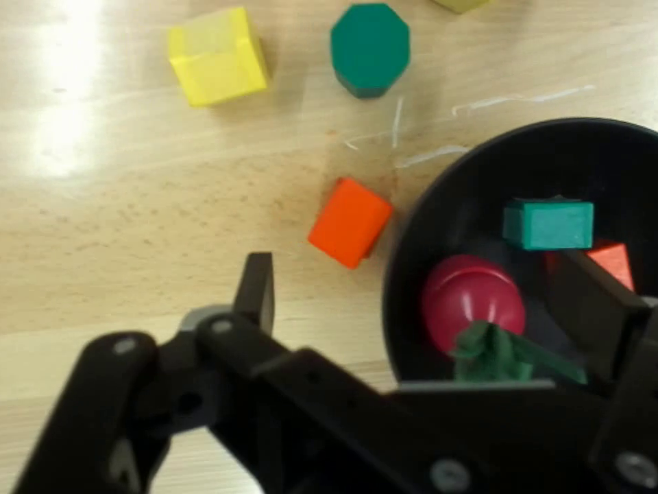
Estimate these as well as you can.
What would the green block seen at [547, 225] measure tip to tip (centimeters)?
4.5 centimeters
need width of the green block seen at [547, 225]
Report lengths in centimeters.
2.5 centimeters
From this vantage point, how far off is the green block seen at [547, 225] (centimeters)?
25.2 centimeters
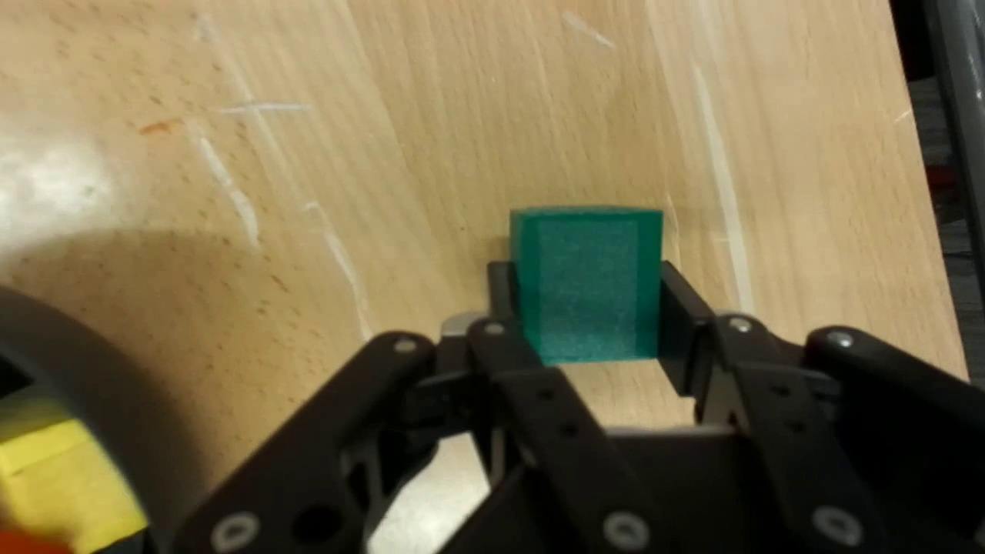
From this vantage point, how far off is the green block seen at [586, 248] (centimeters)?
14.8 centimeters
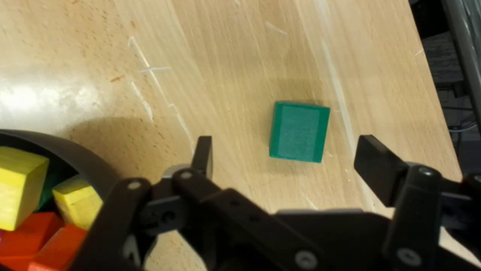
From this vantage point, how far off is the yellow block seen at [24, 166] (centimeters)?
17.5 centimeters
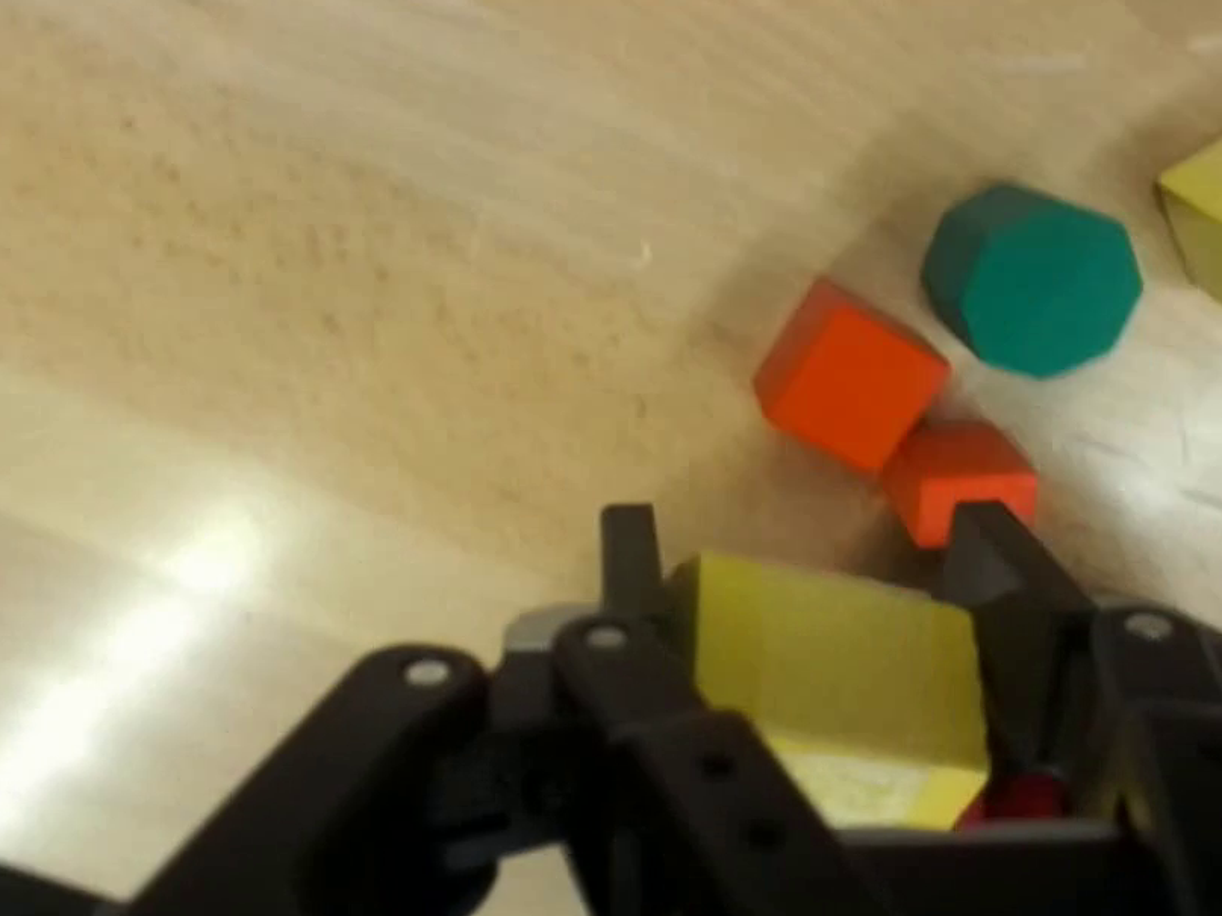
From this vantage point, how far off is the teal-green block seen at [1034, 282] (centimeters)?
23.9 centimeters
